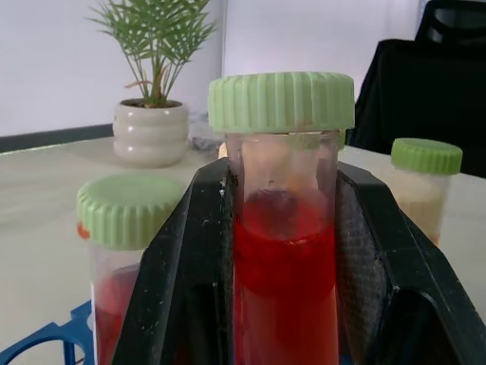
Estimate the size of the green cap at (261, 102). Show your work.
Physical size ≈ 3.2 cm
Edges: (209, 102), (353, 102)
Size in pixels = 353 − 209 = 144 px
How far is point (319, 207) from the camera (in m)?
0.08
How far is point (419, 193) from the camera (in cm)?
19.5
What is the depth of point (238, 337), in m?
0.09
